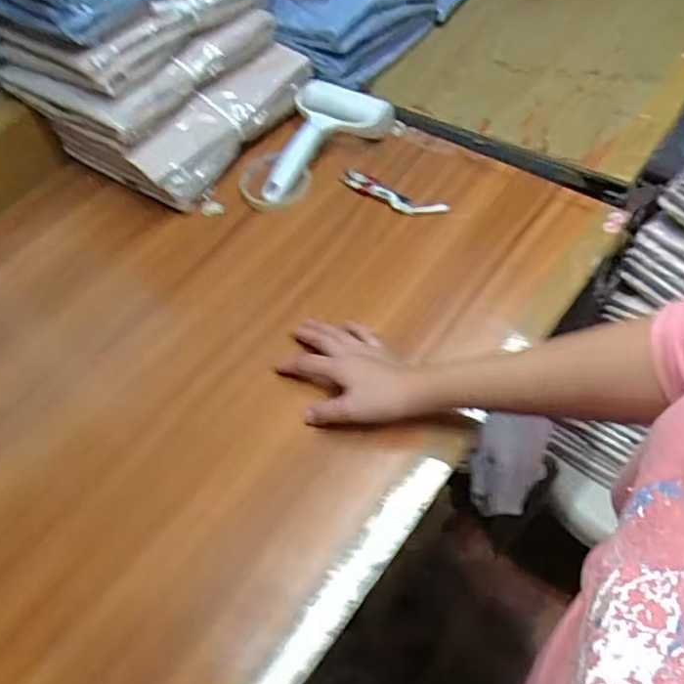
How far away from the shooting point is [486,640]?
1.233 m

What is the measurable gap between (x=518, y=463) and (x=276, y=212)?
57.6cm

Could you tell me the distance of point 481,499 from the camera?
0.981 m

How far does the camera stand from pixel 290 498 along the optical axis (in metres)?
0.522

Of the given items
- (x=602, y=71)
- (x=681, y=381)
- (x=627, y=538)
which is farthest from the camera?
(x=602, y=71)

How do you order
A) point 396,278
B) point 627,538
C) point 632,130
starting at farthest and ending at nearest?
point 632,130 → point 396,278 → point 627,538

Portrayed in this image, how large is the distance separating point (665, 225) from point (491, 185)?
0.238 metres

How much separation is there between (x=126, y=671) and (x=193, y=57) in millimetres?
626

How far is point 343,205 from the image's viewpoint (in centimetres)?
71.0

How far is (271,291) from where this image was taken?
2.156 feet

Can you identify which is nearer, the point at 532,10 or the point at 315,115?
the point at 315,115

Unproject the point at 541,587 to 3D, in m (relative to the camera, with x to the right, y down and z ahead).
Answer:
(0.428, 0.527, 1.276)

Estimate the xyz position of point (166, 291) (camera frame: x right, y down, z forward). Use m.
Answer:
(-0.189, -0.054, 0.669)

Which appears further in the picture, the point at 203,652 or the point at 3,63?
the point at 3,63

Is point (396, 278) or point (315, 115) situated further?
point (315, 115)

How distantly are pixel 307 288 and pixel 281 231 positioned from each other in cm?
8.5

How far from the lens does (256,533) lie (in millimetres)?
504

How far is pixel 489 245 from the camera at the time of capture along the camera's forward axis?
665 mm

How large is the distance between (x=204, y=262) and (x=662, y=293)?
571 mm

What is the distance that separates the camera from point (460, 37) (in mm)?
869

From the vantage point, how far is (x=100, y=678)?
441mm

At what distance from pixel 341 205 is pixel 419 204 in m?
0.089

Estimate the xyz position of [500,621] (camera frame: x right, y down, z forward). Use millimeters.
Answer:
(334, 589, 1250)
